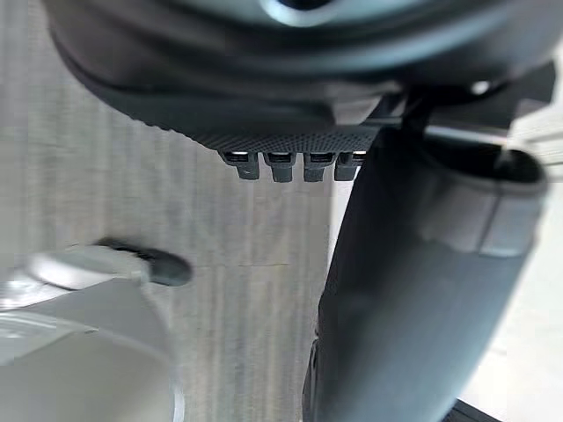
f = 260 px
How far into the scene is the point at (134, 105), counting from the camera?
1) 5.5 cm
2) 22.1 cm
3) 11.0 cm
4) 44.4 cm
1)

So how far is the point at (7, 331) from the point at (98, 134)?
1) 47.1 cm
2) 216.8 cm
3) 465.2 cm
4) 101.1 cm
1)

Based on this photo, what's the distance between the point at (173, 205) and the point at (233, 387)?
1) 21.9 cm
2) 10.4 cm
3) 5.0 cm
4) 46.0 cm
4)

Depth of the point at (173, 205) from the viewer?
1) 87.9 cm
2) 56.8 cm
2)

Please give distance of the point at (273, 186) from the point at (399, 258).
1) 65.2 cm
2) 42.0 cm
1)

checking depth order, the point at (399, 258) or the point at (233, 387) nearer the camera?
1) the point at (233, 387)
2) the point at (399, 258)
2)

